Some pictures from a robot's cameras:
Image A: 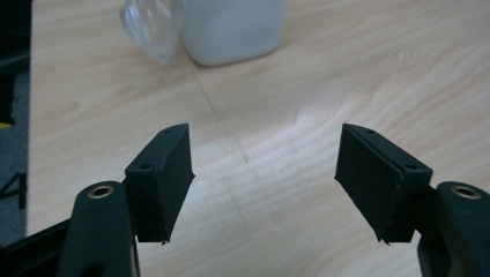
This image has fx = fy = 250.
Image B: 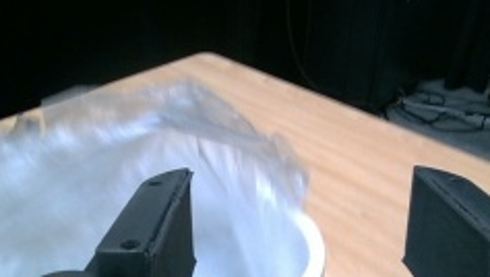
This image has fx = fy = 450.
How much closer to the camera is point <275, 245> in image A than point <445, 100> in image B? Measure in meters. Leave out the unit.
1.968

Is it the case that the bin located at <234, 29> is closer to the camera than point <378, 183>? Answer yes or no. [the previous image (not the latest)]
no

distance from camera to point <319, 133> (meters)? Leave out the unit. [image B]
0.559

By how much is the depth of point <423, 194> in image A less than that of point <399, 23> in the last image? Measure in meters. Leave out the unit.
1.650

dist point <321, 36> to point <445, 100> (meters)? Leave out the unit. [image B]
0.793

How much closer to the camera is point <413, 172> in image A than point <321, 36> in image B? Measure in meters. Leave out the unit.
1.687

